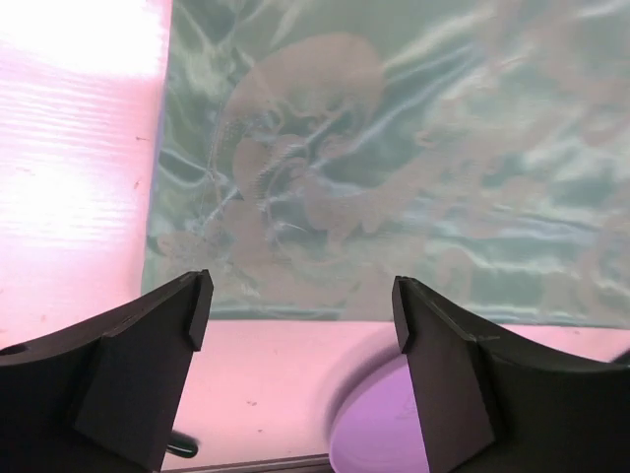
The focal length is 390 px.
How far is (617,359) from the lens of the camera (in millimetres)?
469

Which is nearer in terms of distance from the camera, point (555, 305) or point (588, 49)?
point (588, 49)

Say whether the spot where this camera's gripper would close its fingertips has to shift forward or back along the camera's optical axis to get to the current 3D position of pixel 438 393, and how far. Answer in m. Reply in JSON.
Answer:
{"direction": "back", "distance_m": 0.048}

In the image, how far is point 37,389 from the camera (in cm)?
6.3

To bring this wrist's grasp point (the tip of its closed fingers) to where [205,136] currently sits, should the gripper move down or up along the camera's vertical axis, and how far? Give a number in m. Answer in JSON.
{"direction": "up", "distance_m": 0.074}

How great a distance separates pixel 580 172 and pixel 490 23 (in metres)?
0.150

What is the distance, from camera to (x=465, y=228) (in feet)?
0.975

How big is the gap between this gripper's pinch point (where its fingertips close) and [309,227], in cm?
11.3

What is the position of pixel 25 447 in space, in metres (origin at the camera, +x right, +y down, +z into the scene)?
(-0.049, 0.035, 0.064)

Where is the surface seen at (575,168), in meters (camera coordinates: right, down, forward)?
(0.202, -0.056, 0.297)

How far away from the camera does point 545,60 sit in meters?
0.246

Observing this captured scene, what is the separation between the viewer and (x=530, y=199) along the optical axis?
0.300 meters

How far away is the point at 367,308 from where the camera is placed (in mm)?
299

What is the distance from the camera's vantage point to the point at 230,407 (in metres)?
0.327

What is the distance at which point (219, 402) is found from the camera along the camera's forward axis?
320 mm

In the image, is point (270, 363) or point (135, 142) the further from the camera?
point (270, 363)

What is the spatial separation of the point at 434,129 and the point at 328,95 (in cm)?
7.6

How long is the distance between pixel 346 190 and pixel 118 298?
0.536ft

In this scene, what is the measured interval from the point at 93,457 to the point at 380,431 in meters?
0.366

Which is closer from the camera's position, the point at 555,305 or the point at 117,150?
the point at 117,150

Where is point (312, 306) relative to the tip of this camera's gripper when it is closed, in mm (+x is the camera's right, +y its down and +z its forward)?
(4, 32, 135)

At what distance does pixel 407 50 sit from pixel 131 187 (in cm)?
17.5

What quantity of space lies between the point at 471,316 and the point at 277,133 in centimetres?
16.0

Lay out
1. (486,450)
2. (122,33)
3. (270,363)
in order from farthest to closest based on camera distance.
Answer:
(270,363) > (122,33) > (486,450)

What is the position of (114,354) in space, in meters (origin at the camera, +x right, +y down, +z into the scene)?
(-0.045, 0.026, 0.086)

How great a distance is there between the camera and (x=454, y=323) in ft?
0.313

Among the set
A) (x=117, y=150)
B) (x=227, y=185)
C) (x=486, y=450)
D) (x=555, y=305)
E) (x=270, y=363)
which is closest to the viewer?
(x=486, y=450)
